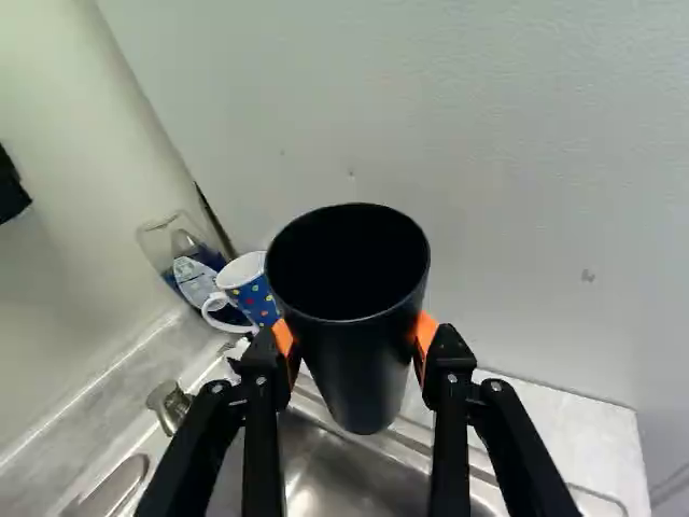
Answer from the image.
true distance pixel [594, 378] to pixel [113, 458]:
24 in
nearer to lens (pixel [475, 173] / pixel [475, 443]):
pixel [475, 173]
pixel [113, 458] distance from lens:
14 in
farther one between pixel [594, 378] and pixel [458, 107]:
pixel [594, 378]
